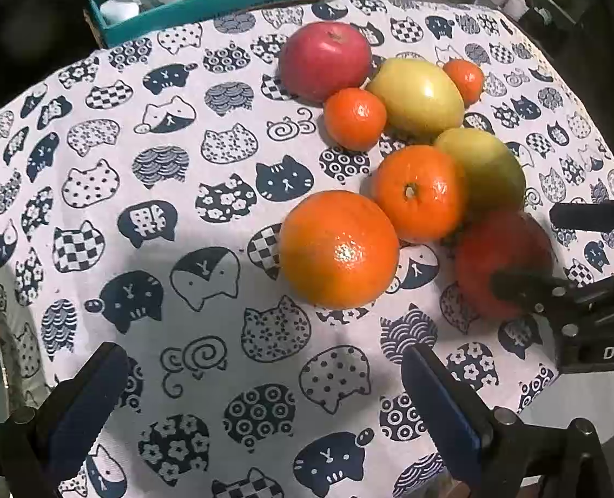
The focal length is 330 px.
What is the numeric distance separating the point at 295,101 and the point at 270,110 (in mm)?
24

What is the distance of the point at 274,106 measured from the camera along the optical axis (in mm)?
249

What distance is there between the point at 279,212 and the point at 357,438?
0.148m

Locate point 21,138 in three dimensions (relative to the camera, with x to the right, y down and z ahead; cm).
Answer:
(-23.9, -9.8, 19.3)

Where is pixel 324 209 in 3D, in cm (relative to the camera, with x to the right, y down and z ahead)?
(0.9, -2.0, 16.4)

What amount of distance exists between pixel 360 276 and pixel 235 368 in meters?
0.084

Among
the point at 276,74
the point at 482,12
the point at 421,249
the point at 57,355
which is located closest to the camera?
the point at 57,355

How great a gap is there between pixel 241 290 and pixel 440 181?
135mm

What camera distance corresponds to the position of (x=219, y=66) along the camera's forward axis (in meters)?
0.249

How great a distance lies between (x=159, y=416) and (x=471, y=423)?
0.481 feet

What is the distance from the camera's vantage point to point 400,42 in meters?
0.296

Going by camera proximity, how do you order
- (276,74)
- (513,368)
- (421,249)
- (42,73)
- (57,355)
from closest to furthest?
(57,355) < (513,368) < (421,249) < (276,74) < (42,73)

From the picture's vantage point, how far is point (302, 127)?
0.810 ft

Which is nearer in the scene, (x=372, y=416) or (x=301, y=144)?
(x=372, y=416)

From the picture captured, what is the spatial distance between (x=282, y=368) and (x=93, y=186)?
16.8 centimetres

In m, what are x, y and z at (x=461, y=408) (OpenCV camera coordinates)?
(0.042, 0.042, 0.075)

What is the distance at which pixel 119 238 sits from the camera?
0.580 feet

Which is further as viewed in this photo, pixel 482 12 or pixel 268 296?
pixel 482 12

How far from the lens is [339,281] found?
157 millimetres

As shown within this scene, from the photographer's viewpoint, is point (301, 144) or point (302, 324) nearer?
point (302, 324)

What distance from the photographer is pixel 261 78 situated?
25.4 cm

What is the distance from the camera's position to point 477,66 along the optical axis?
25.5cm

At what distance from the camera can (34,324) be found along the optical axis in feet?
0.508
